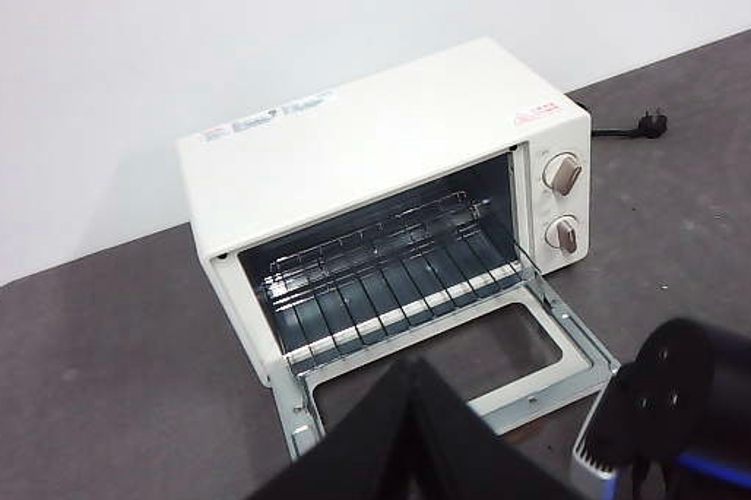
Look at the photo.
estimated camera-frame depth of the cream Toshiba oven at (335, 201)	55.6 centimeters
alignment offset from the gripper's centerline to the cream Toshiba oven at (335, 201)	6.5 centimeters left, 8.8 centimeters down
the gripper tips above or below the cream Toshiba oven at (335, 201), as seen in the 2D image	below
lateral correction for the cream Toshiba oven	left
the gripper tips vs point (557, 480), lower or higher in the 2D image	higher
